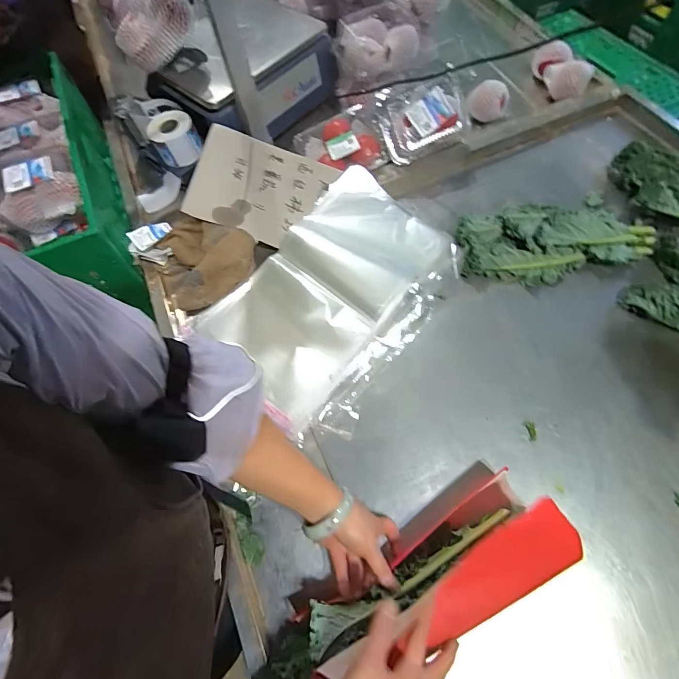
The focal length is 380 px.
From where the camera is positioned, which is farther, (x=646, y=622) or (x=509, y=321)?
(x=509, y=321)

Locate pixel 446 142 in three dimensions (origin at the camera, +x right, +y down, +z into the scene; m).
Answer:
(0.224, -0.412, 0.799)

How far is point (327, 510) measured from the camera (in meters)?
0.427

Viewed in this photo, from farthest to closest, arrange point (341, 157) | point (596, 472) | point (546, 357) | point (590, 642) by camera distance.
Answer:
point (341, 157) → point (546, 357) → point (596, 472) → point (590, 642)

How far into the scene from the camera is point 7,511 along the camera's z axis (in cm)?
17.5

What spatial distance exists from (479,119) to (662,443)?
0.728 meters

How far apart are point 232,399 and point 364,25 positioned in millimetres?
829

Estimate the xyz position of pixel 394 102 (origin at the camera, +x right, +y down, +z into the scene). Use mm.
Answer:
(108, -470, 758)

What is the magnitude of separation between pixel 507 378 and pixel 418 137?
501 millimetres

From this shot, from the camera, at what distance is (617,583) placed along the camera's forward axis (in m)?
0.492

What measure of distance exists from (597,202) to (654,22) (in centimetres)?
138.3

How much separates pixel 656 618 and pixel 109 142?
1308mm

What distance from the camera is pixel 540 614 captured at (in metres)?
0.490

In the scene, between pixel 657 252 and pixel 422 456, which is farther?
pixel 657 252

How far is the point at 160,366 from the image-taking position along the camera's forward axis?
0.317 metres

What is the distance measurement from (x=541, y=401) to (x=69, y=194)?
2.881ft

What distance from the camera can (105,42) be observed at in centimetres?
117.4

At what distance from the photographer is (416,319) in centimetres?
67.2

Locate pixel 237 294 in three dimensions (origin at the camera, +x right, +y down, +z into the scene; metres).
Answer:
(-0.182, -0.081, 0.683)

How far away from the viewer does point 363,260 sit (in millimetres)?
700

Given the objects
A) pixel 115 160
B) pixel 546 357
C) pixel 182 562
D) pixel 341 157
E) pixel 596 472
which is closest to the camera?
pixel 182 562

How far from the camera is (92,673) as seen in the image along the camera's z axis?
0.664 ft

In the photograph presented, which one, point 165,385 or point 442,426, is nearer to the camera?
point 165,385
